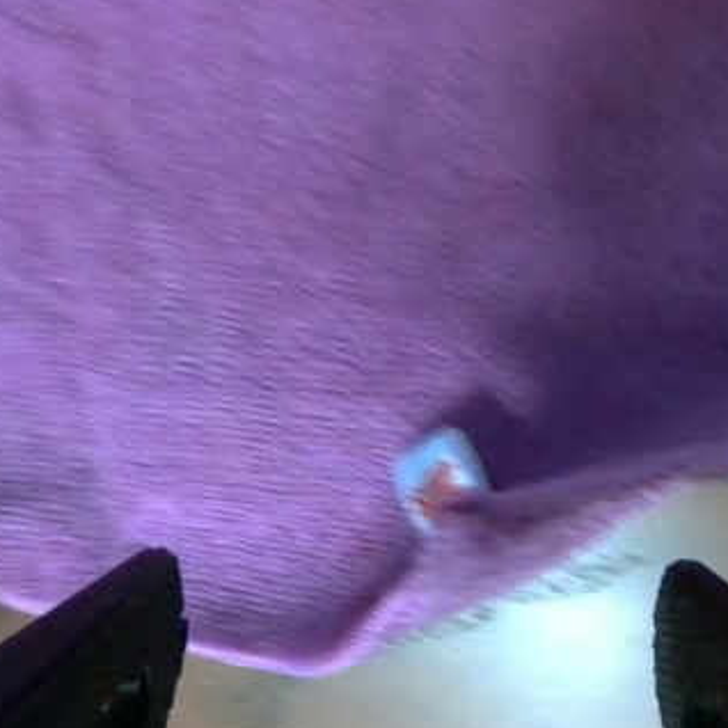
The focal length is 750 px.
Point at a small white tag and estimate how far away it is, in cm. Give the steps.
Pixel: (440, 481)
Edges: (416, 446), (456, 505)
Size in pixels = √((456 - 416)² + (505 - 446)²) = 71 px
Physical size ≈ 1.3 cm
Depth = focal length × physical size / size in pixels = 750 × 1.3 / 71 = 13.7 cm
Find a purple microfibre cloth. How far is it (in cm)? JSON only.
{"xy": [186, 209], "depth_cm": 14.7}
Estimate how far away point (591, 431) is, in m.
0.13
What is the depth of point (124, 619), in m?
0.08
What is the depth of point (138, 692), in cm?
8.2
